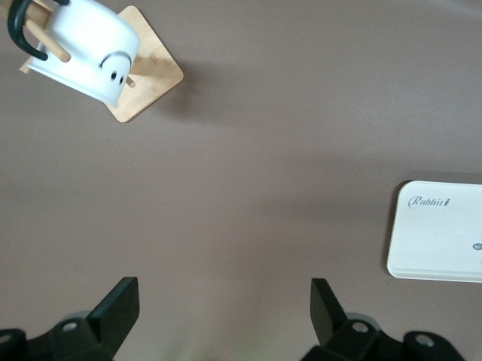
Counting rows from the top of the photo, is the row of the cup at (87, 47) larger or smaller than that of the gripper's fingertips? The row number is smaller for the cup at (87, 47).
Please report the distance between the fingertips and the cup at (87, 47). It measures 28.0 centimetres.
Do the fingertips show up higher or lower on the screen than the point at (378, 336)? In the photo, the fingertips appear higher than the point at (378, 336).
